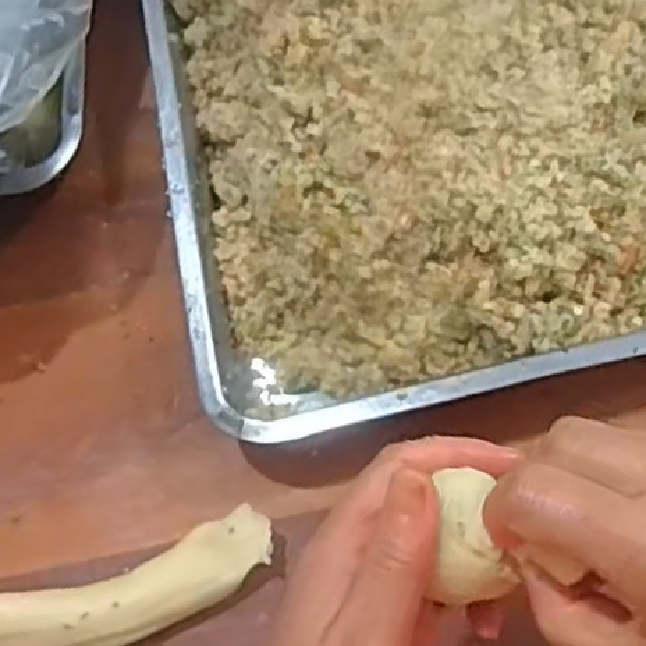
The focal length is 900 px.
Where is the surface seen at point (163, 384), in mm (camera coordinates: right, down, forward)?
(-89, 34, 520)

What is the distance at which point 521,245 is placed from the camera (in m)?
0.466

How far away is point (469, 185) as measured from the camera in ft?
1.520

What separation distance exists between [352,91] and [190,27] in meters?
0.136

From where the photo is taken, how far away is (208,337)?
479 millimetres

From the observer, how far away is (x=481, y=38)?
0.475 meters

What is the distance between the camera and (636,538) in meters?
0.229

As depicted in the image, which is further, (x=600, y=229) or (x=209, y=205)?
(x=209, y=205)

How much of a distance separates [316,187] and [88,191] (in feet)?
0.565

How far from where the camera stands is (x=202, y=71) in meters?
0.568

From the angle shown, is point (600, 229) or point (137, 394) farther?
point (137, 394)

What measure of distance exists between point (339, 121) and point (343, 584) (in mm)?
284

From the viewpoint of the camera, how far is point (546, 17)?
0.487 metres

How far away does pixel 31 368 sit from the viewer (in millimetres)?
535

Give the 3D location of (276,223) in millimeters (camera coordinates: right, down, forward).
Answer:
(-25, -56, 503)

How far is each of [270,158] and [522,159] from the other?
0.139 meters

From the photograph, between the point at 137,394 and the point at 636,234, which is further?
the point at 137,394

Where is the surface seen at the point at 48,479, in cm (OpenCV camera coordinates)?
(-15.3, 8.7, 52.5)

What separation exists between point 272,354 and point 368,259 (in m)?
0.082

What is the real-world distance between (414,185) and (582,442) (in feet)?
0.789

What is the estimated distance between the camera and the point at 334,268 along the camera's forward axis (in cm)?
49.1
